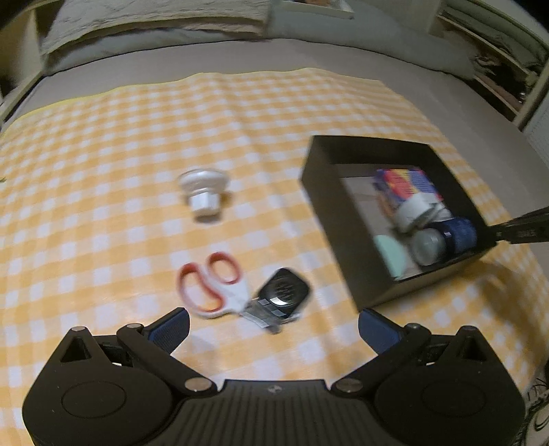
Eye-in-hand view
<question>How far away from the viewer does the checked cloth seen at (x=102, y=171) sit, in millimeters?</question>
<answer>263 millimeters</answer>
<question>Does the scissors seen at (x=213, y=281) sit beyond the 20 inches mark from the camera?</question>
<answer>no</answer>
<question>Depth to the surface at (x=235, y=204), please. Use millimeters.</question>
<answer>275 millimeters</answer>
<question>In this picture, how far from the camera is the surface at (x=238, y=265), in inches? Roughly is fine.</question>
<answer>9 inches</answer>
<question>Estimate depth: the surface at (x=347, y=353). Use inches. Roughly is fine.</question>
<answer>8 inches</answer>
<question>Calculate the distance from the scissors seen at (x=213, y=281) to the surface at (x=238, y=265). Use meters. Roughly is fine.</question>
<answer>0.03 meters</answer>
